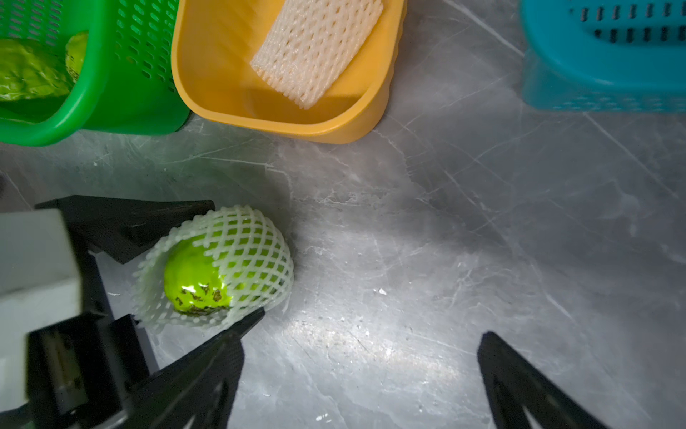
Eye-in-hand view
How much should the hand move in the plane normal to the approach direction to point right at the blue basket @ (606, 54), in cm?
To center the blue basket @ (606, 54) on the tool axis, the gripper moves 8.2 cm right and 9.5 cm up.
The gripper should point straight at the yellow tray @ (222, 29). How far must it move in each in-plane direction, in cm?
11.1 cm left and 12.3 cm up to line up with the yellow tray.
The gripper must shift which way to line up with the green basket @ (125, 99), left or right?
Left, I think.
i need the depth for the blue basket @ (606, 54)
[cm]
Its depth is about 7.8 cm.
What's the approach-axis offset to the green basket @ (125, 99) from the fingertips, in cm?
Close to 13.3 cm.
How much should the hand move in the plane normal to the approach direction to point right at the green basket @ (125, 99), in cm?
The in-plane displacement from the gripper axis to the green basket @ (125, 99) amounts to 17.6 cm left and 7.6 cm up.
